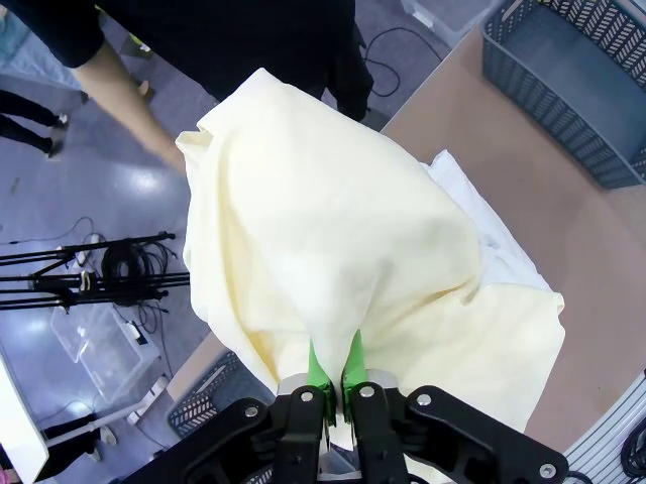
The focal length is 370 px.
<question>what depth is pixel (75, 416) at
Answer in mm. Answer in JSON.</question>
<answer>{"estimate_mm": 2033}</answer>
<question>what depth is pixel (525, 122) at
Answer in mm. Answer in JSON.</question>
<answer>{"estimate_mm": 471}</answer>
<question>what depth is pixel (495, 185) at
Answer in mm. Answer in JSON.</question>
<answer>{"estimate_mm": 487}</answer>
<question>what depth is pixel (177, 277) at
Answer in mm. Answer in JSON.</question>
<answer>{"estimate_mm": 1467}</answer>
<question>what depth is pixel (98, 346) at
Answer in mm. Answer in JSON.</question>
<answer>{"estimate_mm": 1869}</answer>
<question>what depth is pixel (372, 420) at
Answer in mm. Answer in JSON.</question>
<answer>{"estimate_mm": 87}</answer>
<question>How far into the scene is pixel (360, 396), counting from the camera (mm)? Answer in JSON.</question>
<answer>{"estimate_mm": 99}</answer>
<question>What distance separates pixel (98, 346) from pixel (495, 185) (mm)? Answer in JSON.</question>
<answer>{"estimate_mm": 2235}</answer>
